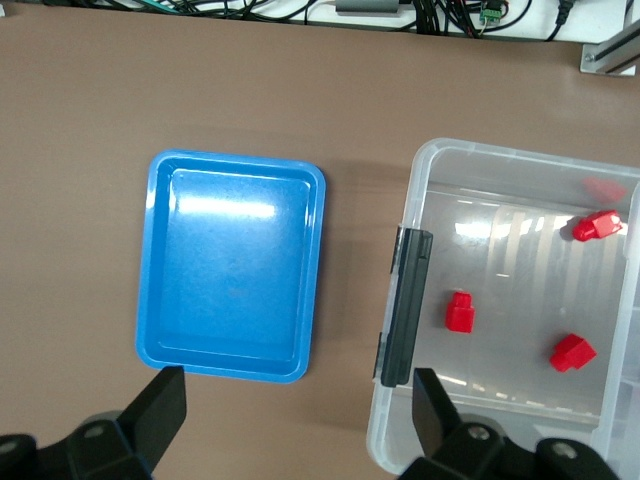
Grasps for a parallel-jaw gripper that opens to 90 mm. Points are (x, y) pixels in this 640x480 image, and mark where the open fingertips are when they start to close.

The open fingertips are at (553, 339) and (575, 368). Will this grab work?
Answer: Yes

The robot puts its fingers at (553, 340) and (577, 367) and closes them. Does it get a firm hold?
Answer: Yes

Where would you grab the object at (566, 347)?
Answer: [[562, 322], [572, 376]]

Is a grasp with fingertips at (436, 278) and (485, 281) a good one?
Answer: No

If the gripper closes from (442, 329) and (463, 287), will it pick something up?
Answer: Yes

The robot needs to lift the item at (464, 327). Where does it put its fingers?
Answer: [[436, 306], [478, 314]]

